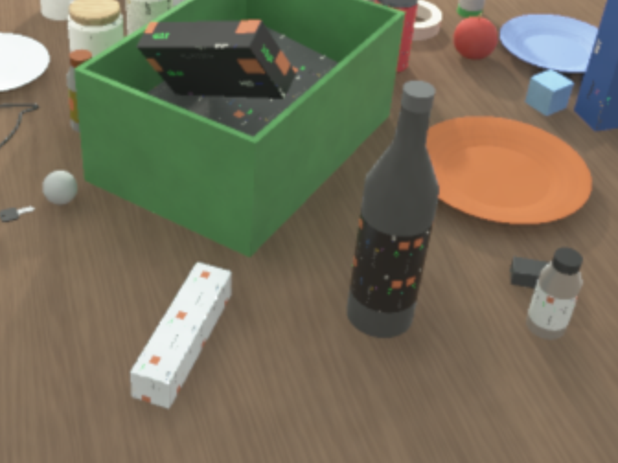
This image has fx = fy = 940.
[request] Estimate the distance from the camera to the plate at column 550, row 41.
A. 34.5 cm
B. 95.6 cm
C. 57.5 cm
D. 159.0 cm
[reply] D.
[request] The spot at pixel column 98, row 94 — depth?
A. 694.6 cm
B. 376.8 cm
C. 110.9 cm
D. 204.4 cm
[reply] C.
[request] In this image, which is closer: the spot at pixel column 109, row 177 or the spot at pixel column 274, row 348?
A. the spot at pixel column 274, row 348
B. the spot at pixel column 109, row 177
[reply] A.
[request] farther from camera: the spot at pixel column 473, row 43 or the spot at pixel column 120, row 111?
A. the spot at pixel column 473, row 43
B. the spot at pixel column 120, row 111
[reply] A.
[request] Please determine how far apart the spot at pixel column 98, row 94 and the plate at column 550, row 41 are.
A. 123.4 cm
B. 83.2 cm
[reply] B.
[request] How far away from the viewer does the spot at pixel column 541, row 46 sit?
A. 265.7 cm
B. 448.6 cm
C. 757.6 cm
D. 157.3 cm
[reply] D.
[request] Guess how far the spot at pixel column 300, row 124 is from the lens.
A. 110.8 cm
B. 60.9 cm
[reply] A.
